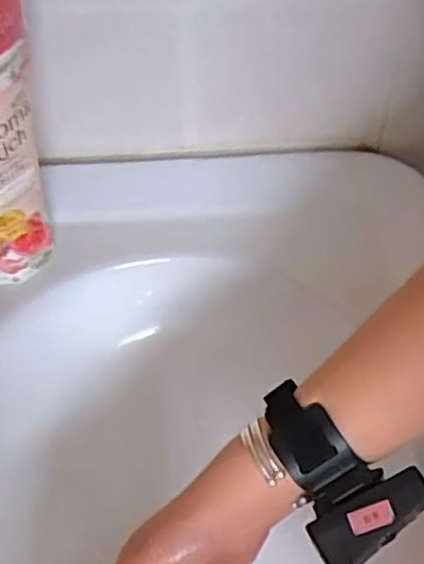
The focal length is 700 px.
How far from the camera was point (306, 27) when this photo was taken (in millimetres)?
492

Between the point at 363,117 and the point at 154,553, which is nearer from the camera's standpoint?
the point at 154,553

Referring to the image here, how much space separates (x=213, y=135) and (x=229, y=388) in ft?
0.640

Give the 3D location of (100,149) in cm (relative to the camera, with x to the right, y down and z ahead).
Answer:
(-8.8, -10.2, 56.6)

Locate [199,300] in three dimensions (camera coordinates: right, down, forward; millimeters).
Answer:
(-10, 15, 532)

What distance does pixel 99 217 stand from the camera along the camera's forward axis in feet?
1.842

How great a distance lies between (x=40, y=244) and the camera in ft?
1.681

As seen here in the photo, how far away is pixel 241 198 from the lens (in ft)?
1.855

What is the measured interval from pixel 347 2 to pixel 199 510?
0.335 meters

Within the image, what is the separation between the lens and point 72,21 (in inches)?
18.98

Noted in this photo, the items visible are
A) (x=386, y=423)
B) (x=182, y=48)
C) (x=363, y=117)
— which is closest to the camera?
(x=386, y=423)

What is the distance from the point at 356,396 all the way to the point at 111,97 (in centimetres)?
29.0

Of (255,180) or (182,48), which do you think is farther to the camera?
(255,180)

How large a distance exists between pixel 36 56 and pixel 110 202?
11.9cm

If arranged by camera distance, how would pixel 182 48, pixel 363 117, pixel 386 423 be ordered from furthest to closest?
pixel 363 117, pixel 182 48, pixel 386 423

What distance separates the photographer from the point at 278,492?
380 millimetres

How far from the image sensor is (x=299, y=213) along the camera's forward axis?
0.551 metres

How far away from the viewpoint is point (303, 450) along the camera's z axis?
0.372m

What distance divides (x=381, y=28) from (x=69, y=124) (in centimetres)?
23.1

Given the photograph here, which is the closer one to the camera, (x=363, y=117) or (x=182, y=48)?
(x=182, y=48)

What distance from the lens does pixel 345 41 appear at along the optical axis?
1.650ft

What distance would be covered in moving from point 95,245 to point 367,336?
0.809ft

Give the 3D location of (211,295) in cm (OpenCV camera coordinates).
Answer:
(-0.1, 1.1, 53.2)
